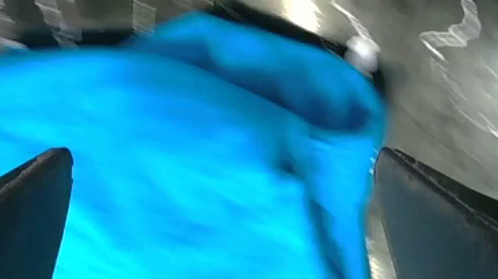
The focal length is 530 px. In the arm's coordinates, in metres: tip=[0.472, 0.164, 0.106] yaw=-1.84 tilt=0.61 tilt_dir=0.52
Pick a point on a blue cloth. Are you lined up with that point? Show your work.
Blue cloth: pixel (224, 140)
Where the gripper would land if lowered vertically: (301, 73)
Error right in the image: about -0.019 m
Error up in the image: about -0.019 m
Image right, in the arm's axes = (cos(yaw), sin(yaw)) = (cos(-1.84), sin(-1.84)) = (-0.266, -0.964)
Image up, in the arm's axes = (-sin(yaw), cos(yaw)) = (0.964, -0.266)
Move = error right * image right + error up * image up = -0.019 * (-0.266, -0.964) + (-0.019) * (0.964, -0.266) = (-0.013, 0.023) m
Target = tip + move = (0.472, 0.164) + (-0.013, 0.023) = (0.459, 0.187) m
Distance to move = sqrt((-0.013)^2 + 0.023^2) = 0.026 m
Lined up (within 0.02 m)? 0.026 >= 0.02, so no
